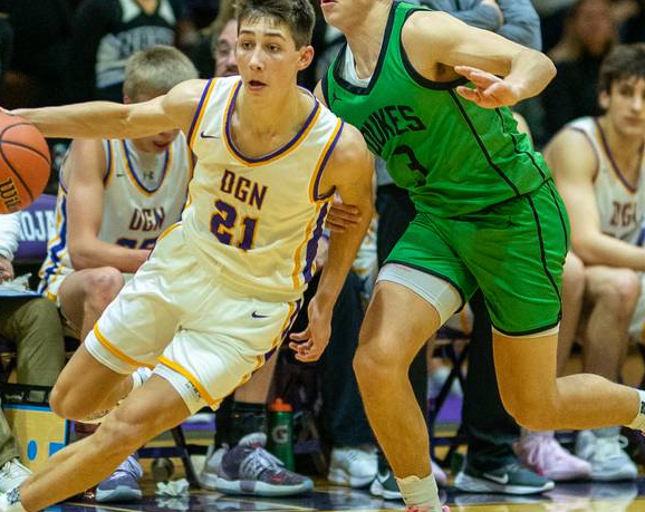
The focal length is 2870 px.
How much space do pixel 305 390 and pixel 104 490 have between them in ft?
8.70

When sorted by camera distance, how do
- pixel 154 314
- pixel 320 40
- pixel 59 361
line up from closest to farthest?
pixel 154 314, pixel 59 361, pixel 320 40

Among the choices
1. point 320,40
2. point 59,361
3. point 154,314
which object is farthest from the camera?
point 320,40

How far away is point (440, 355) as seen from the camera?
15545 millimetres

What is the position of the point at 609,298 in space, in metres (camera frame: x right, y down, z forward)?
(1.46, 0.21, 14.58)

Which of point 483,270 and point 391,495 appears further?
point 391,495

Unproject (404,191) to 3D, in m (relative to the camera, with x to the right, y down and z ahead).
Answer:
(0.37, -0.29, 12.88)

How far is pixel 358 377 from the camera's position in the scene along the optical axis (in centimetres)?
978

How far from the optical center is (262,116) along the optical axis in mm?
9491

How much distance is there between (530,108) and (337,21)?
830cm

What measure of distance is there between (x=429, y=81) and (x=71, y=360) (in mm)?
1533

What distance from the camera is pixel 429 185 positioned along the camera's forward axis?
404 inches

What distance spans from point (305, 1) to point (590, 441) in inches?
225

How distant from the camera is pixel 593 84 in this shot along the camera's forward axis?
60.4 feet

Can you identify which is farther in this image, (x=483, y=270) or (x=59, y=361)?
(x=59, y=361)

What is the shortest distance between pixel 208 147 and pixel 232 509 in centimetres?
304

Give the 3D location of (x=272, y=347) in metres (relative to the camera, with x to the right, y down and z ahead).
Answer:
(-0.17, 0.31, 9.76)

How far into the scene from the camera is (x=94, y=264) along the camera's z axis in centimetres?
1294

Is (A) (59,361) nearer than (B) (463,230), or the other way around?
(B) (463,230)

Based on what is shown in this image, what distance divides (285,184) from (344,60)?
87 centimetres

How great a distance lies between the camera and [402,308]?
983 centimetres

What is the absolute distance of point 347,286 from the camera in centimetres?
1380

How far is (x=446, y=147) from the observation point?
10043 millimetres
